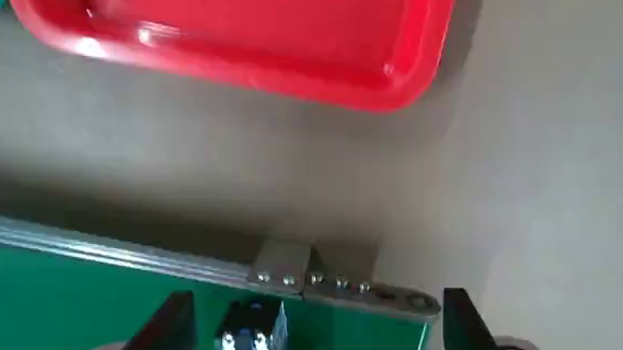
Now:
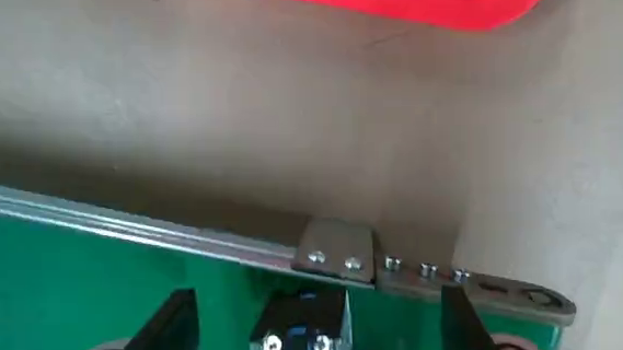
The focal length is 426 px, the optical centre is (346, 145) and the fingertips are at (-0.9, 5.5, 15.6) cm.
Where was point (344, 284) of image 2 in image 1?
[280, 296]
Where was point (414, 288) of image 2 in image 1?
[330, 298]
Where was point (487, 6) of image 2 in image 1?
[386, 96]
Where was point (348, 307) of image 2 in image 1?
[283, 313]
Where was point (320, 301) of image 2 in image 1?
[263, 309]
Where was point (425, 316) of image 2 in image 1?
[336, 318]
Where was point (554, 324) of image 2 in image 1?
[424, 323]
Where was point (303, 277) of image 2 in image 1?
[253, 292]
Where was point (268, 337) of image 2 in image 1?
[226, 335]
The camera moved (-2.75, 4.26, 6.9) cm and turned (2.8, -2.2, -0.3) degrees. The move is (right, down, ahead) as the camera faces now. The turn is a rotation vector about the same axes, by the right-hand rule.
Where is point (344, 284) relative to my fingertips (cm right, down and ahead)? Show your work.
Match in image 1: (280, 296)
Lens distortion: small
Without the rotation = (280, 296) rotated by (-2.8, 2.2, 0.3) degrees = (295, 319)
Disparity in x = 295 − 344 = -49 px
Pixels from centre = 295 − 346 = -51 px
Depth = (focal length × move right − pixels from centre × move ahead) ÷ disparity = (426 × (-2.75) − (-51) × 6.9) ÷ (-49) = (-1171.5 − (-351.9)) ÷ (-49) = -819.6 ÷ (-49) = 16.7 cm
Right of the camera = (x − centre x) × depth ÷ focal length = (344 − 346) × 16.7 ÷ 426 = -0.1 cm
Down from the camera = (y − centre y) × depth ÷ focal length = (284 − 145) × 16.7 ÷ 426 = 5.4 cm
Offset = (right, down, depth) − fingertips = (-0.1, 5.4, 16.7) − (-0.9, 5.5, 15.6) = (0.8, -0.1, 1.1) cm
Would closing now pinch that exact spot? maybe
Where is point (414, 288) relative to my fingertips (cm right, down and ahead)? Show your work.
Match in image 1: (330, 298)
Lens distortion: small
Without the rotation = (330, 298) rotated by (-2.8, 2.2, 0.3) degrees = (345, 322)
Disparity in x = 345 − 414 = -69 px
Pixels from centre = 345 − 346 = -1 px
Depth = (focal length × move right − pixels from centre × move ahead) ÷ disparity = (426 × (-2.75) − (-1) × 6.9) ÷ (-69) = (-1171.5 − (-6.9)) ÷ (-69) = -1164.6 ÷ (-69) = 16.9 cm
Right of the camera = (x − centre x) × depth ÷ focal length = (414 − 346) × 16.9 ÷ 426 = 2.7 cm
Down from the camera = (y − centre y) × depth ÷ focal length = (288 − 145) × 16.9 ÷ 426 = 5.7 cm
Offset = (right, down, depth) − fingertips = (2.7, 5.7, 16.9) − (-0.9, 5.5, 15.6) = (3.6, 0.2, 1.3) cm
Would closing now pinch that exact spot? maybe
